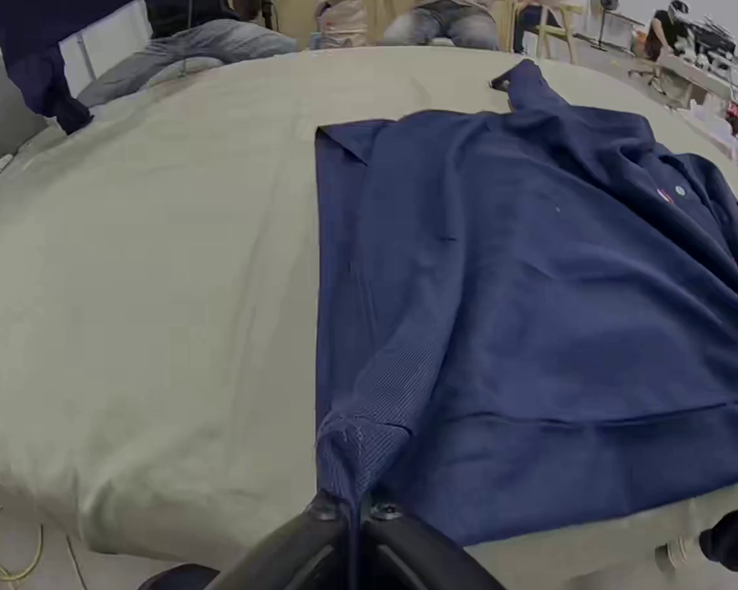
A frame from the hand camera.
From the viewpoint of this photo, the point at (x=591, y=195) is 30 cm away.
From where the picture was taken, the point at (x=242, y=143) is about 45 cm away.
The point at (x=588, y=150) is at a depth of 34 cm.
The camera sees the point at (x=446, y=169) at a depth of 32 cm.
